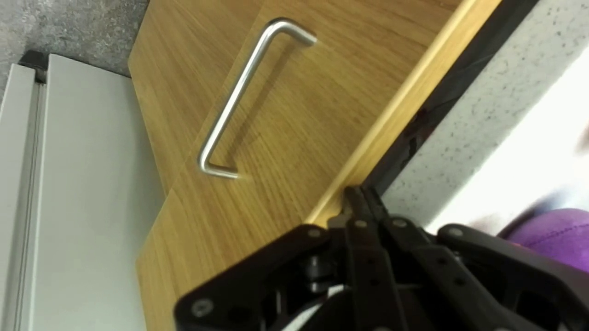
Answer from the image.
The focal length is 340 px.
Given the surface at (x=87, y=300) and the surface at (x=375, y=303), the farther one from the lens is the surface at (x=87, y=300).
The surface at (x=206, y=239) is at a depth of 0.248 meters.
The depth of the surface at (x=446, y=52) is 0.143 meters.
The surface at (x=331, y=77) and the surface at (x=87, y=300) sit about 0.362 meters from each other.
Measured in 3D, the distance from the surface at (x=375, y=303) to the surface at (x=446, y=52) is 0.112 meters.
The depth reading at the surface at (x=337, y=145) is 0.169 meters.
